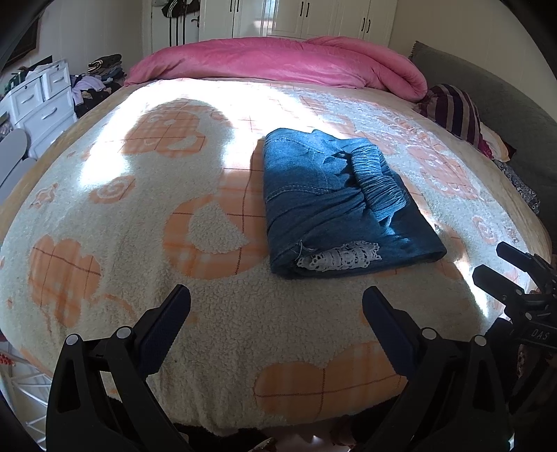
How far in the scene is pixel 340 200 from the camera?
6.59 inches

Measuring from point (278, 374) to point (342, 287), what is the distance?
0.293 feet

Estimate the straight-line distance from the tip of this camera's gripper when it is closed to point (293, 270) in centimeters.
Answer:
3.4

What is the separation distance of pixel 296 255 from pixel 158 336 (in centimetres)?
10.0

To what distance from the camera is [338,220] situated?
0.151 m

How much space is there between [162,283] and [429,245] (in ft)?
0.837

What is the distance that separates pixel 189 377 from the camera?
115mm

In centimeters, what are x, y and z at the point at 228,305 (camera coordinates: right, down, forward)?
(-3.7, 5.7, 15.0)

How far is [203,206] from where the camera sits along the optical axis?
0.683 feet

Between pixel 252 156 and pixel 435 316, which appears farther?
pixel 252 156

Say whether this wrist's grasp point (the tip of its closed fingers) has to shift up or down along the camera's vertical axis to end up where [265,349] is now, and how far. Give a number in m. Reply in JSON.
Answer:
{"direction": "down", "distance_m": 0.051}

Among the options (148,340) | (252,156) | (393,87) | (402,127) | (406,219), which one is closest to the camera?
(148,340)

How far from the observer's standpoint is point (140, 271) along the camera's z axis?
153 millimetres

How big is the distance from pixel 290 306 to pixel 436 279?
164 mm

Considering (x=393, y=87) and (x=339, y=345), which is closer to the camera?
(x=339, y=345)

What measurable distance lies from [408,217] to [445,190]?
0.653ft

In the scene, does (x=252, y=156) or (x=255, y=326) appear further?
(x=252, y=156)

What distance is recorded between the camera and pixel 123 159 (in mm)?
250

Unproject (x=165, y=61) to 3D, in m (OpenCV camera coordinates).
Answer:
(-0.443, -0.668, 0.561)

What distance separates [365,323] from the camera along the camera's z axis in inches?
6.01

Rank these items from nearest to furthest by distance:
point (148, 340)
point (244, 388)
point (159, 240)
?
point (148, 340), point (244, 388), point (159, 240)

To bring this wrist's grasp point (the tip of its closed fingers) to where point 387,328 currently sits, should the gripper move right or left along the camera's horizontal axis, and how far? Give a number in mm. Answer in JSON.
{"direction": "right", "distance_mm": 49}

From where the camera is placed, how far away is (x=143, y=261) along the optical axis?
15.9 centimetres

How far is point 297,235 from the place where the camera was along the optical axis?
144 mm

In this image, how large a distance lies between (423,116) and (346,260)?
1.070 meters

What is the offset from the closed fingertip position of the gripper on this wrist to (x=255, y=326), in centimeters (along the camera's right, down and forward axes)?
(-1.6, 3.6, 1.4)

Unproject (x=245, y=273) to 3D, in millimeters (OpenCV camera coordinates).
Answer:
(-25, 35, 168)
